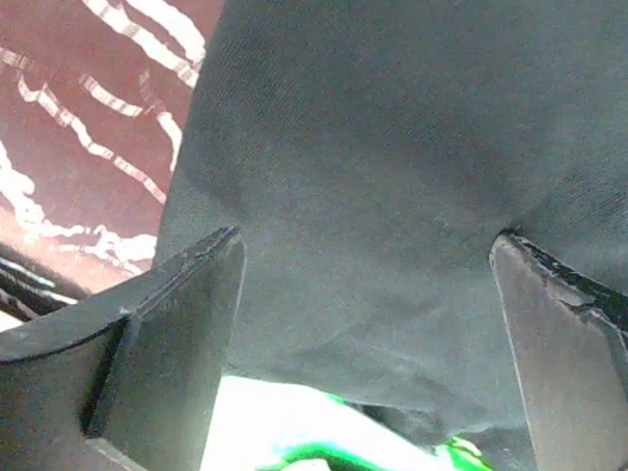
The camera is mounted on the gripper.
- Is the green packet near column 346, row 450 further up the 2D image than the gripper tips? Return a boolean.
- False.
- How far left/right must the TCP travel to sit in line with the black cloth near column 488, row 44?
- Right: 2.4 centimeters.
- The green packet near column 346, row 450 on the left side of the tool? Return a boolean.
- True
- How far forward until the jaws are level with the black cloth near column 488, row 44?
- 1.0 centimeters.
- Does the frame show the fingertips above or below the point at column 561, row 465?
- Above.
